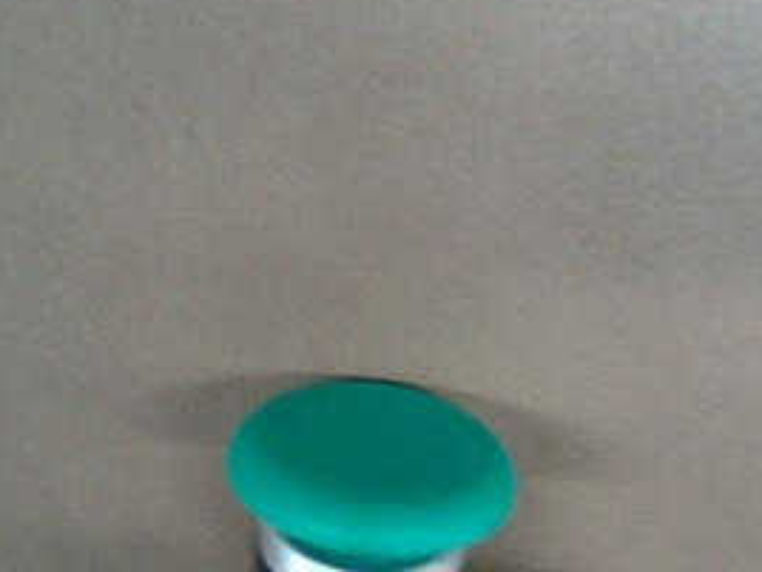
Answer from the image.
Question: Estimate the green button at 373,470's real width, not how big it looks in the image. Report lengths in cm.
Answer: 4

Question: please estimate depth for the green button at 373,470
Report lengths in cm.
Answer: 14

